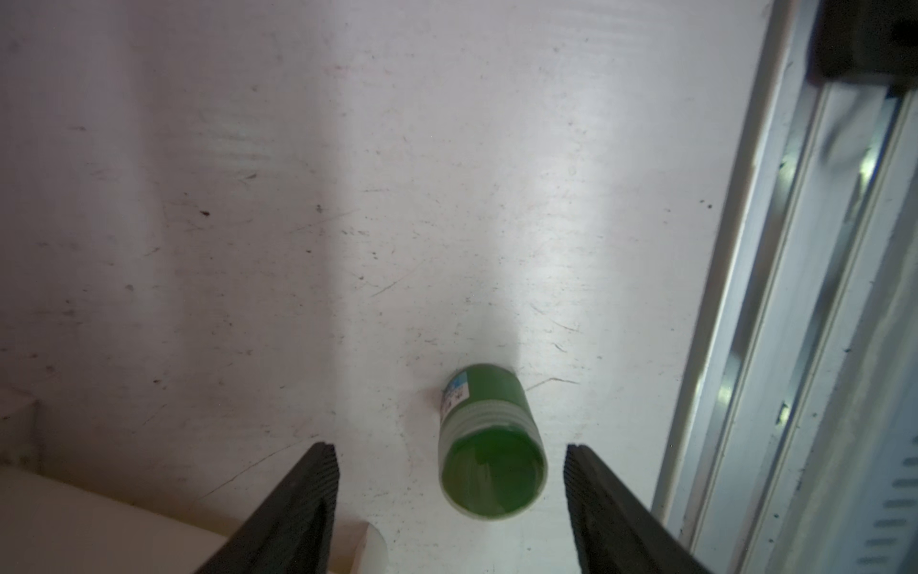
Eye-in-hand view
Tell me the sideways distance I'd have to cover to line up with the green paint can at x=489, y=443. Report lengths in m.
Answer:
Should be 0.008 meters right.
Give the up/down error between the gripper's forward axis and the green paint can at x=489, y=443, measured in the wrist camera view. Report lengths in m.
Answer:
Roughly 0.009 meters up.
